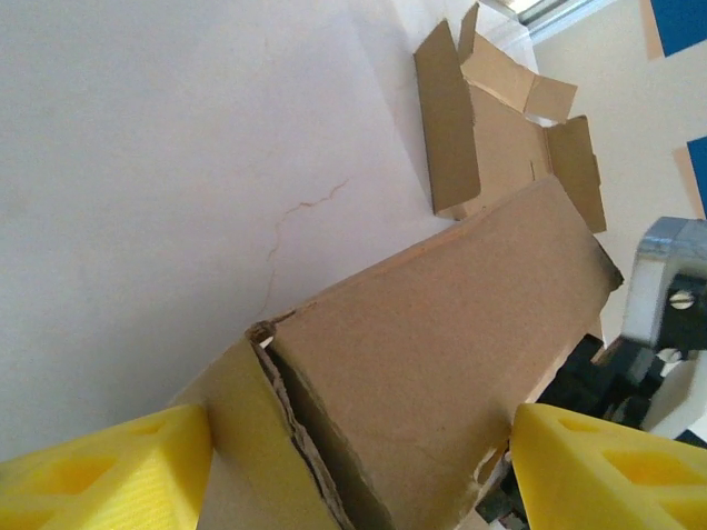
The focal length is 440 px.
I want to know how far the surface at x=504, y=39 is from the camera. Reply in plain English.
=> The surface at x=504, y=39 appears at a camera distance of 528 mm.
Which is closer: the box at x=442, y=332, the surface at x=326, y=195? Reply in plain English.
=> Of the box at x=442, y=332 and the surface at x=326, y=195, the shallower in depth is the box at x=442, y=332.
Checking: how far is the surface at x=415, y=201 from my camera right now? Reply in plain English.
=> The depth at the surface at x=415, y=201 is 347 mm.
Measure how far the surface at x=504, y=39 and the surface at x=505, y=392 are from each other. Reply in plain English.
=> The estimated distance from the surface at x=505, y=392 to the surface at x=504, y=39 is 542 mm.
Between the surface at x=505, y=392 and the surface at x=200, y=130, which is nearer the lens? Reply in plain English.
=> Of the surface at x=200, y=130 and the surface at x=505, y=392, the shallower in depth is the surface at x=505, y=392.
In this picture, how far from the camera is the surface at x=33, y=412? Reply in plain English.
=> The range from the camera to the surface at x=33, y=412 is 163 mm.
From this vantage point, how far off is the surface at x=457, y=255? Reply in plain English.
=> The surface at x=457, y=255 appears at a camera distance of 117 mm.
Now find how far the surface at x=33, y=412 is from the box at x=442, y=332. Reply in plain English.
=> In the real scene, the box at x=442, y=332 and the surface at x=33, y=412 are separated by 159 mm, point to point.
